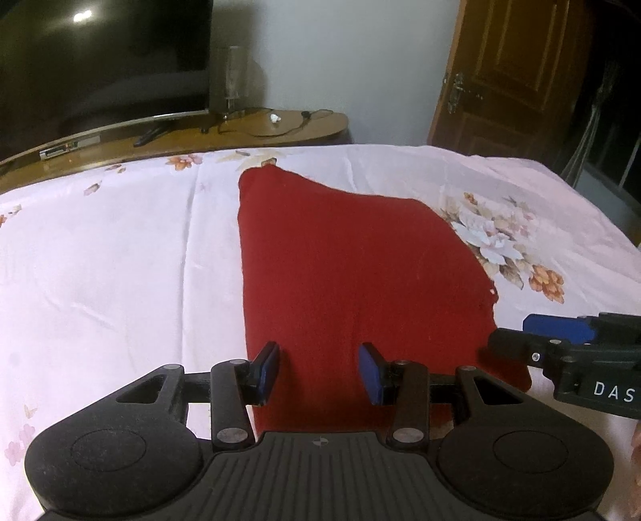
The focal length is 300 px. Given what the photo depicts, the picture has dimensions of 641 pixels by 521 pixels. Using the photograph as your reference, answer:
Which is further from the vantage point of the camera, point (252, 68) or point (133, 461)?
point (252, 68)

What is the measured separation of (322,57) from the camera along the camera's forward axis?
932mm

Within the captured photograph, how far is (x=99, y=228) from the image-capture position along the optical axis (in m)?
0.304

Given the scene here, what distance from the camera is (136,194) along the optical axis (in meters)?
0.364

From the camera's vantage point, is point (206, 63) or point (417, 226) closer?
point (417, 226)

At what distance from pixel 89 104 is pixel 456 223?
1051 mm

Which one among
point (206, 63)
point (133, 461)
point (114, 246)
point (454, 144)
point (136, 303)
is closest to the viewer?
point (133, 461)

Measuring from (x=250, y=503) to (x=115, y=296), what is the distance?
0.882 ft

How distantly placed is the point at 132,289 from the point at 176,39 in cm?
79.9

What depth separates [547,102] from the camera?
1024 mm

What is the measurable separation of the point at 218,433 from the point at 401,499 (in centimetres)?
4.4

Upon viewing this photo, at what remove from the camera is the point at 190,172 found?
1.364 feet

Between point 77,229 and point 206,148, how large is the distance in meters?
0.495

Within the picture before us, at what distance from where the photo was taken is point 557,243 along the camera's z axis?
40.0 cm

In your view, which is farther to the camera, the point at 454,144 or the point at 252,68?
the point at 454,144

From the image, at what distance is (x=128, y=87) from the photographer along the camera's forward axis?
0.631m

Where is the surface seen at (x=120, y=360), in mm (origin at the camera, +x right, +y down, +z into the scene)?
(-157, 68, 191)

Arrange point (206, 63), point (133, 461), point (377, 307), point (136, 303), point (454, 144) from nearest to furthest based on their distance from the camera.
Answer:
point (133, 461), point (377, 307), point (136, 303), point (206, 63), point (454, 144)

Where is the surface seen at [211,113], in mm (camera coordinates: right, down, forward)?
(-346, -515, 815)

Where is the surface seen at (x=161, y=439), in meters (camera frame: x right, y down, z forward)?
(-0.037, 0.038, 0.055)

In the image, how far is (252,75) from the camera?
92.5 centimetres

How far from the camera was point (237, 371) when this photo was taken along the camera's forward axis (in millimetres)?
103

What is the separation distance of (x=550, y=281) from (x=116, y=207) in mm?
610
